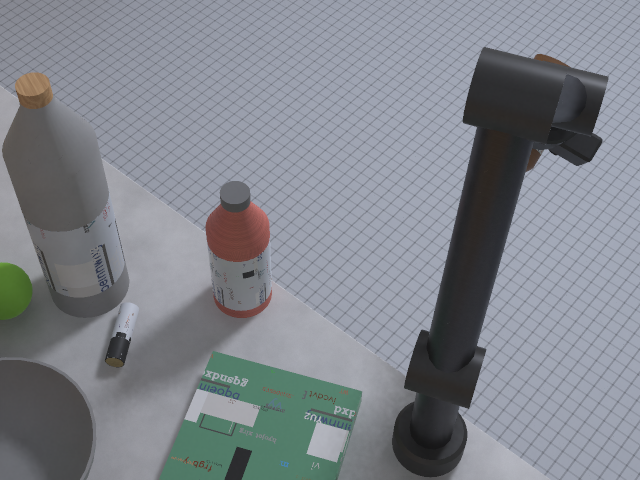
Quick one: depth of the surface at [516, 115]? approx. 0.69 meters
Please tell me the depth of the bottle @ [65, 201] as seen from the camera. approx. 0.95 meters
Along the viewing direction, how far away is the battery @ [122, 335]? approx. 1.07 meters
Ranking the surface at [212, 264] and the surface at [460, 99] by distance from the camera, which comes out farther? the surface at [460, 99]
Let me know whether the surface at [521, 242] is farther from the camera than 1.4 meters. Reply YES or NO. YES
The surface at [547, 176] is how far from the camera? approx. 2.40 meters
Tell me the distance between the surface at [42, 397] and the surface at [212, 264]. approx. 0.22 meters
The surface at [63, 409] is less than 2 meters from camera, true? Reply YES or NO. YES
